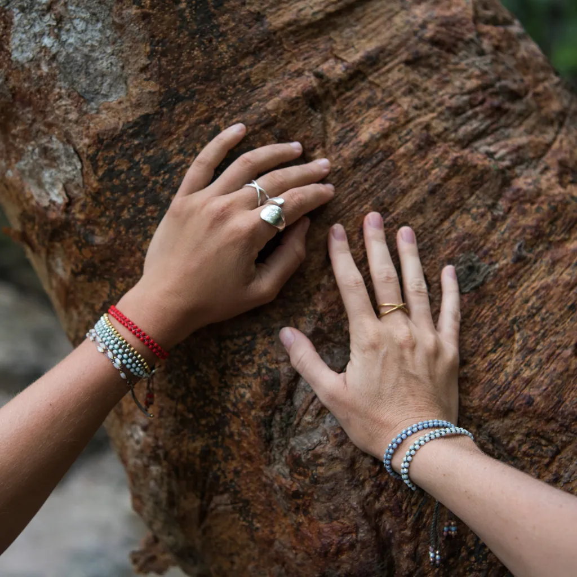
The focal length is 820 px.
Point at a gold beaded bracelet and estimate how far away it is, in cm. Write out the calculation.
Position in the image: (125, 342)
Edges: (102, 315), (150, 371)
Apparent size = √((150 − 102)² + (371 − 315)²) = 74 px
Physical size ≈ 5.5 cm
Distance from the camera = focal length × physical size / apparent size = 820 × 5.5 / 74 = 60.9 cm
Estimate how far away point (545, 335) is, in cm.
67.7
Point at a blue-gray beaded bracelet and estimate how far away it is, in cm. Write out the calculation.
Position in the image: (423, 442)
Edges: (400, 471), (454, 425)
Apparent size = √((454 − 400)² + (471 − 425)²) = 71 px
Physical size ≈ 4.9 cm
Distance from the camera = focal length × physical size / apparent size = 820 × 4.9 / 71 = 56.6 cm
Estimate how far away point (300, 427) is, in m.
0.658
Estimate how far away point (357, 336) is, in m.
0.620
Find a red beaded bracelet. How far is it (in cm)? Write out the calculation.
Position in the image: (138, 333)
Edges: (110, 308), (167, 358)
Apparent size = √((167 − 110)² + (358 − 308)²) = 76 px
Physical size ≈ 5.7 cm
Distance from the camera = focal length × physical size / apparent size = 820 × 5.7 / 76 = 61.5 cm
